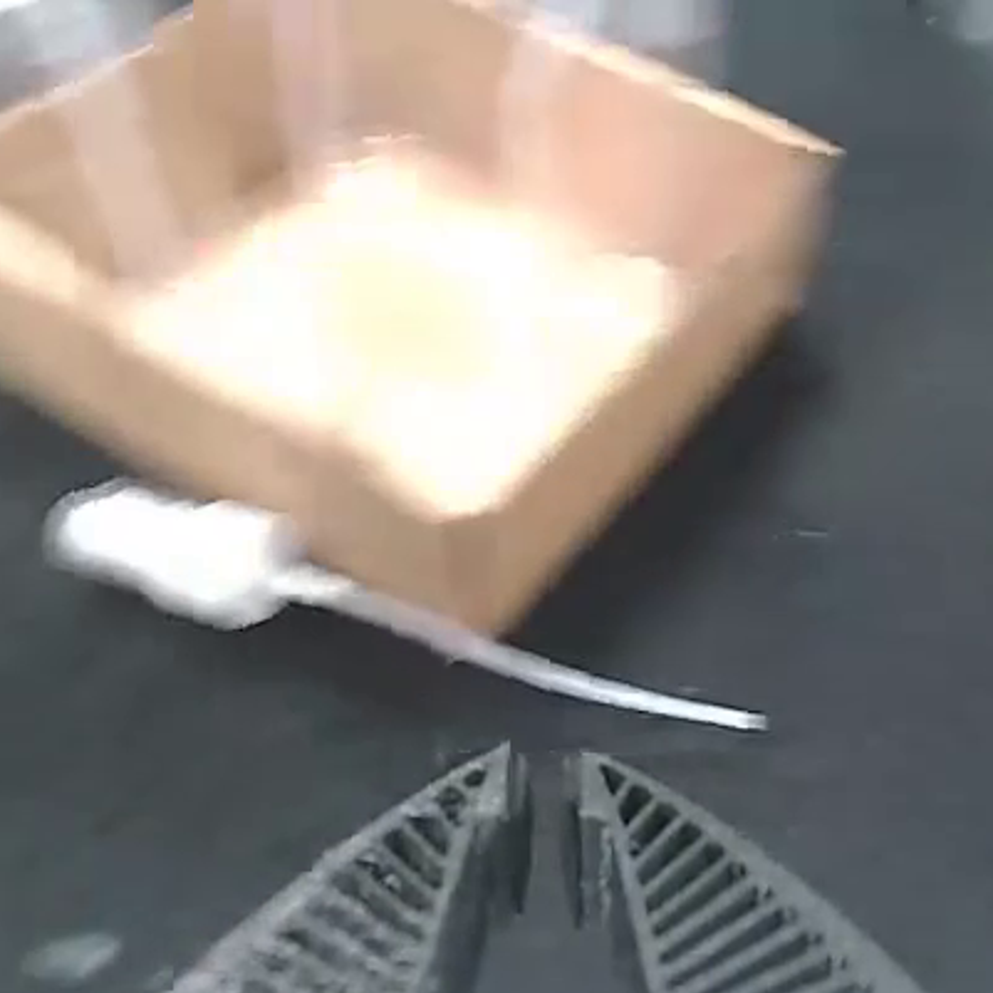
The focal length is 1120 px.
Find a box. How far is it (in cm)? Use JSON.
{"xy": [432, 325], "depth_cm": 29.7}
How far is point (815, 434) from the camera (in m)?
0.278
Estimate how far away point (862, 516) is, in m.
0.266
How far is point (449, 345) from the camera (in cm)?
29.4
